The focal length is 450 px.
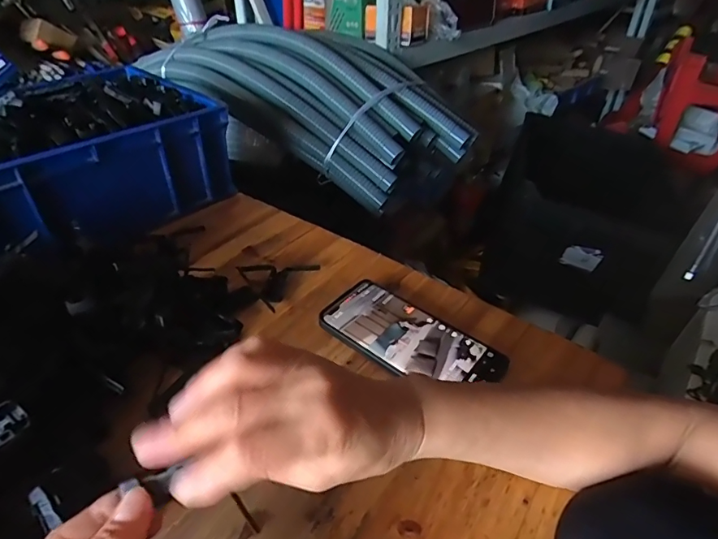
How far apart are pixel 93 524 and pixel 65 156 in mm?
389

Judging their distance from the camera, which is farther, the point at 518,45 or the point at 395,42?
the point at 518,45

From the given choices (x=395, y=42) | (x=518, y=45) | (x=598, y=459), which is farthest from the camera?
(x=518, y=45)

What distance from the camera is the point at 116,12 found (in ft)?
5.76

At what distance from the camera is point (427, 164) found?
0.90 meters

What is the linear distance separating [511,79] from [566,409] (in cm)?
136.7

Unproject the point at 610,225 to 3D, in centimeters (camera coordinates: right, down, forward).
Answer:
(58.4, -10.3, 105.1)

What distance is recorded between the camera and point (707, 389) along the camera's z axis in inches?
26.29

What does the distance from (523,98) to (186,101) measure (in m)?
1.21

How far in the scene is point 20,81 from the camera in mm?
1384

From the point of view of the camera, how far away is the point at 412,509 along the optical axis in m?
0.30

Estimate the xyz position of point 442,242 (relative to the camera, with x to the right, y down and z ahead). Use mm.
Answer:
(242, -79, 1315)

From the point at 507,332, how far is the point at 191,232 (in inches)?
14.86

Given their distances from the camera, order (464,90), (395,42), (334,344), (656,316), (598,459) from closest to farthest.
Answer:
1. (598,459)
2. (334,344)
3. (395,42)
4. (656,316)
5. (464,90)

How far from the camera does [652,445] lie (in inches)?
11.00

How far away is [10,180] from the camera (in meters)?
0.44

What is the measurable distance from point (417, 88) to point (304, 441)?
71.5 centimetres

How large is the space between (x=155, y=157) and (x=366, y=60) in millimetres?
433

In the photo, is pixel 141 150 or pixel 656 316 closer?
pixel 141 150

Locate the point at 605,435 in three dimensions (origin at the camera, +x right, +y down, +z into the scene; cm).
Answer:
(15.3, 10.3, 28.2)

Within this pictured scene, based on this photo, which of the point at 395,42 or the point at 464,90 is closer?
the point at 395,42

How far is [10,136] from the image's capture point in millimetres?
456

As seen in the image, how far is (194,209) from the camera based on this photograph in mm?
602
